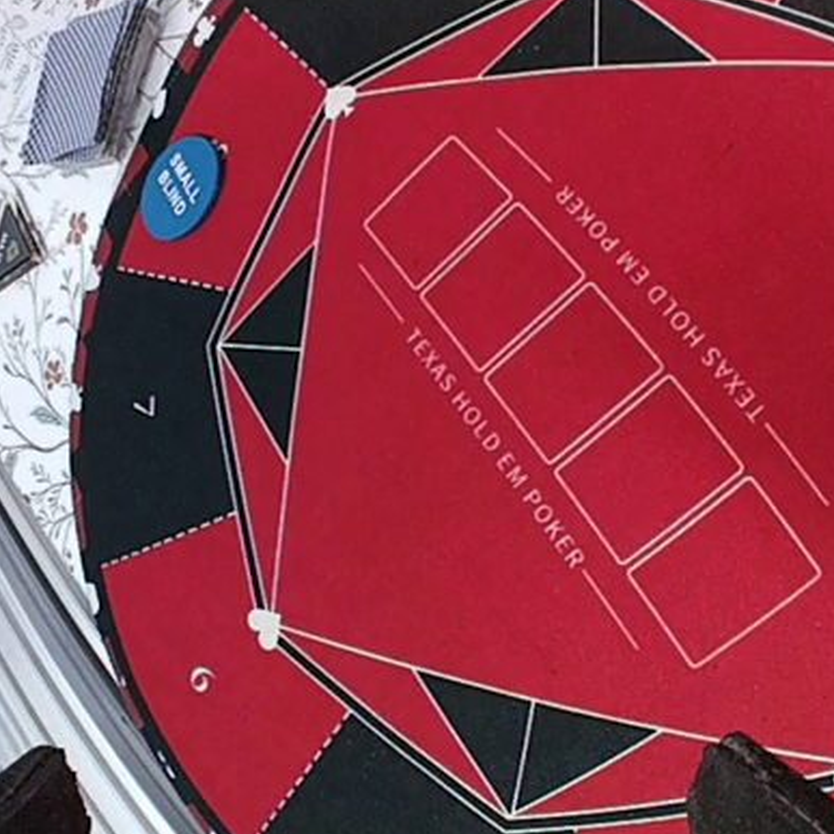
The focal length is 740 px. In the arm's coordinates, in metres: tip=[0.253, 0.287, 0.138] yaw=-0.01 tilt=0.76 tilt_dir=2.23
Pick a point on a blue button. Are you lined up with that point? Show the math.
Blue button: at (182, 195)
Spot straight below the gripper: (608, 638)
Gap right in the image ≈ -0.169 m
Gap up in the image ≈ 0.178 m
Image right, in the arm's axes = (cos(yaw), sin(yaw)) = (cos(-0.01), sin(-0.01)) = (1.000, -0.010)
Image up, in the arm's axes = (-sin(yaw), cos(yaw)) = (0.010, 1.000)
Move = gap right × image right + gap up × image up = -0.169 × (1.000, -0.010) + 0.178 × (0.010, 1.000) = (-0.167, 0.180) m
Goal = tip + move = (0.253, 0.287) + (-0.167, 0.180) = (0.086, 0.467) m
Length of the move = √((-0.167)² + 0.180²) = 0.246 m
Lined up (within 0.02 m)? 0.246 ≥ 0.02, so no
